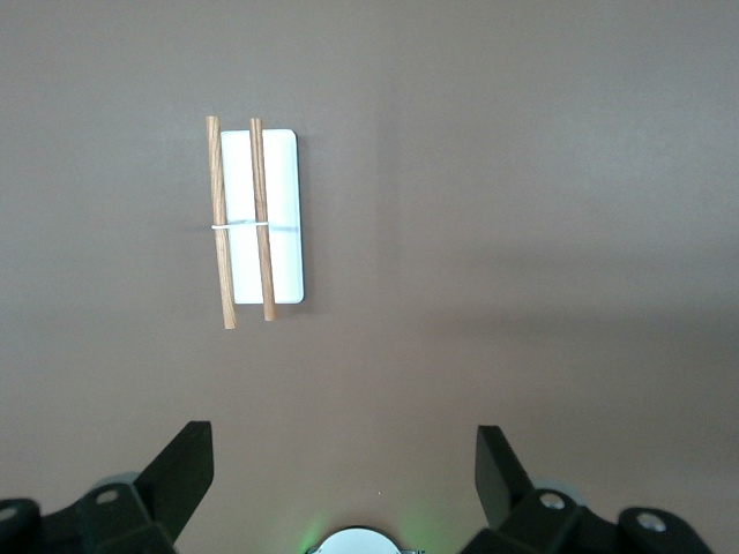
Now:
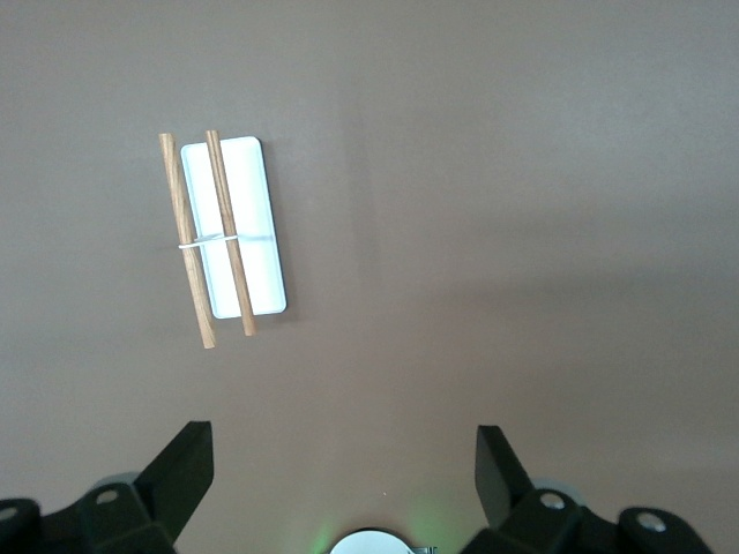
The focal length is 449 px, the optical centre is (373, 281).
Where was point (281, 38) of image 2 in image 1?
[327, 39]
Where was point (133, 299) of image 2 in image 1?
[153, 276]
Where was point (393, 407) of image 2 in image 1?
[396, 408]
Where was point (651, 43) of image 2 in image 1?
[679, 80]
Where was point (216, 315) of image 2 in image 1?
[235, 300]
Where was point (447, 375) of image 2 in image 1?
[453, 381]
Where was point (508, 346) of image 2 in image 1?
[515, 358]
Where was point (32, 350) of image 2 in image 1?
[48, 316]
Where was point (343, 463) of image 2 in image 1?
[342, 458]
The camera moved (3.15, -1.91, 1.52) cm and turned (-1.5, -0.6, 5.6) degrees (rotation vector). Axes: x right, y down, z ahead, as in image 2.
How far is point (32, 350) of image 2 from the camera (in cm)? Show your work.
Same point in image 1: (48, 316)
Lens distortion: small
Without the rotation = (48, 316) rotated by (1.5, 0.6, -5.6) degrees = (60, 335)
Shift in x = 60 - 32 = 28 px
Pixels from centre = 60 - 373 = -313 px
Depth = (focal length × move right - pixels from centre × move ahead) / shift = (449 × 3.15 - (-313) × 1.52) / 28 = (1414.35 - (-475.76)) / 28 = 1890.11 / 28 = 67.5 cm
